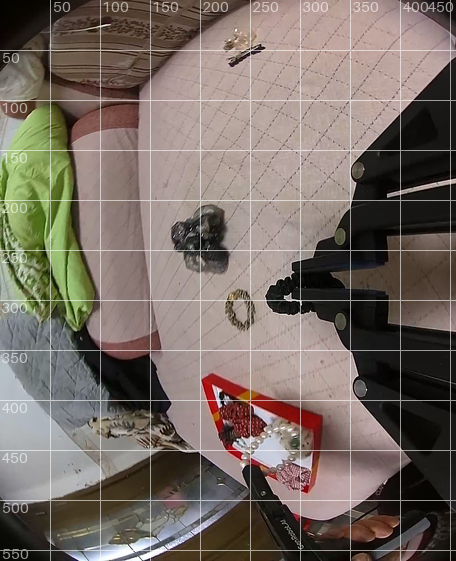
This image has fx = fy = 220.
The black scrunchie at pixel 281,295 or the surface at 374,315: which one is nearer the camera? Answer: the surface at 374,315
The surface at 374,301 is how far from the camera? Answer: 6.6 centimetres
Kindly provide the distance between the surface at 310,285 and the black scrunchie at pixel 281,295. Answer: 2.0 centimetres
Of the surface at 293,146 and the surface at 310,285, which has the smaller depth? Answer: the surface at 310,285
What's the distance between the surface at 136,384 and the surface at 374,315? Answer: 81.8 centimetres
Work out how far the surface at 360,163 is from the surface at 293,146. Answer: 17.3 centimetres
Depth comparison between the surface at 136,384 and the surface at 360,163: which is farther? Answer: the surface at 136,384
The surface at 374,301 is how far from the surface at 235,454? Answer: 58.3 centimetres
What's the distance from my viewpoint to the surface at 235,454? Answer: 43.8 centimetres
